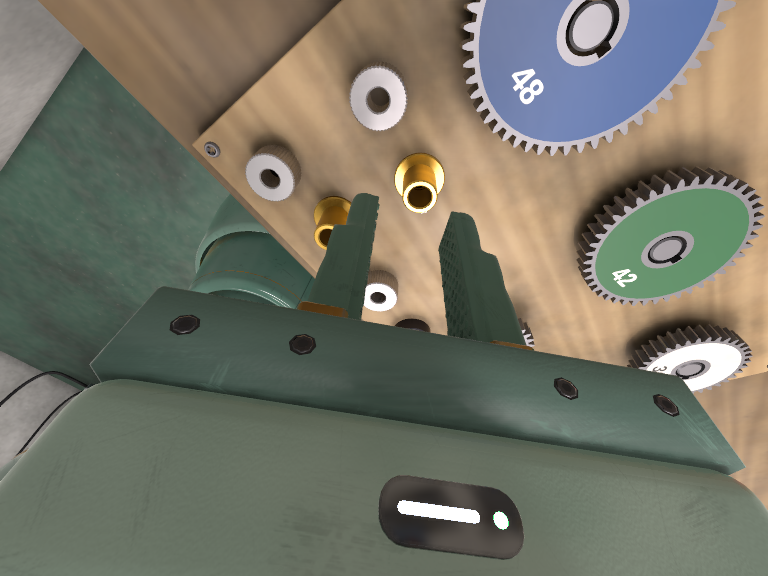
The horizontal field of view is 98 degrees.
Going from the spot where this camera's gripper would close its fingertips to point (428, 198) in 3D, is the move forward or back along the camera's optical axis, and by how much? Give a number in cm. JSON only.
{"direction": "forward", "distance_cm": 3.8}

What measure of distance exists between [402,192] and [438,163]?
0.095ft

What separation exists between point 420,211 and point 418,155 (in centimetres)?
3.3

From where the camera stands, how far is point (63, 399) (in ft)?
6.673

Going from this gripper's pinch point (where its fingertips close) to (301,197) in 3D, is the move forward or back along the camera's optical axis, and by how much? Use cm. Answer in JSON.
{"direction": "forward", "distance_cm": 6.5}

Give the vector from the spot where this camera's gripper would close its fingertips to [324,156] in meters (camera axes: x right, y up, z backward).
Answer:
(-0.047, 0.048, -0.047)

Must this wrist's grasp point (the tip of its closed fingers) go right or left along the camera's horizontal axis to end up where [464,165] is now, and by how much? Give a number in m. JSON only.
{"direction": "right", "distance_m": 0.035}

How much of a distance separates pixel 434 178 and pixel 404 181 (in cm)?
1.7

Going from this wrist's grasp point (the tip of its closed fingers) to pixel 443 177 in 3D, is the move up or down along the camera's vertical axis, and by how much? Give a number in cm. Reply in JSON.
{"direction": "up", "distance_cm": 3.6}

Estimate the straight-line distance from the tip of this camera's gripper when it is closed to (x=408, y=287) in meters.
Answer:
0.111

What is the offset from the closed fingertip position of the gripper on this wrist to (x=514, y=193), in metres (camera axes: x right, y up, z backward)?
(0.067, 0.028, -0.054)

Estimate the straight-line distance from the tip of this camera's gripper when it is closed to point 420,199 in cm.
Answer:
4.9

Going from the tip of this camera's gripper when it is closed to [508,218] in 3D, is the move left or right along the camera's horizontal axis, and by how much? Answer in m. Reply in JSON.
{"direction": "right", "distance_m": 0.068}

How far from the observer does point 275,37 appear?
6.74 inches

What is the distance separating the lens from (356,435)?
4.9 centimetres

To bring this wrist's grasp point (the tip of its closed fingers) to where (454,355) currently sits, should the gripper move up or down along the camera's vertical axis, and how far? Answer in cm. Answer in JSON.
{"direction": "down", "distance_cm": 4.2}

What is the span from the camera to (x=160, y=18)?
0.169 meters

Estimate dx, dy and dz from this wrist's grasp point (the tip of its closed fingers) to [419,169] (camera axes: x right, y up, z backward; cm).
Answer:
(0.8, 3.7, -3.7)

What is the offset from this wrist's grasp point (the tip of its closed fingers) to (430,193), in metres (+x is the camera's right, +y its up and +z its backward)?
(0.014, 0.024, -0.038)

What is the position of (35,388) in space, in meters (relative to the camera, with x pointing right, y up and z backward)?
(-2.023, -0.583, -1.952)
